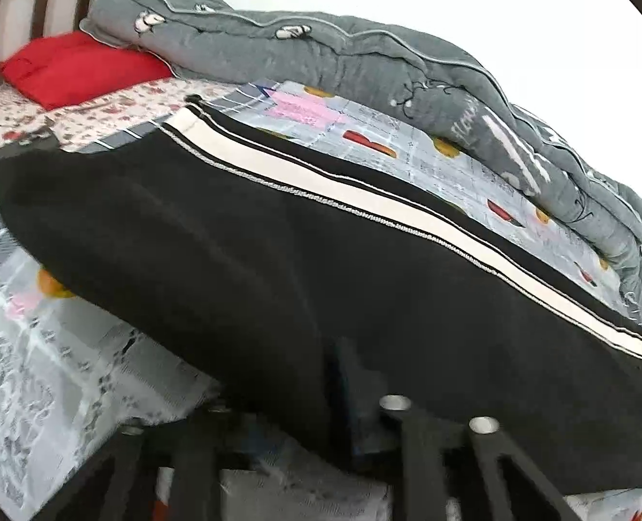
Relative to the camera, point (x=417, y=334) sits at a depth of 15.3cm.
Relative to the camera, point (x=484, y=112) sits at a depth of 42.7cm.
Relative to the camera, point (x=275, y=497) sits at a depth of 8.3cm.
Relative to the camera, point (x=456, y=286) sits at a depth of 19.1cm.
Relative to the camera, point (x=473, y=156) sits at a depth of 47.8cm.
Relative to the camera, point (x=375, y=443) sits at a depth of 6.5cm.
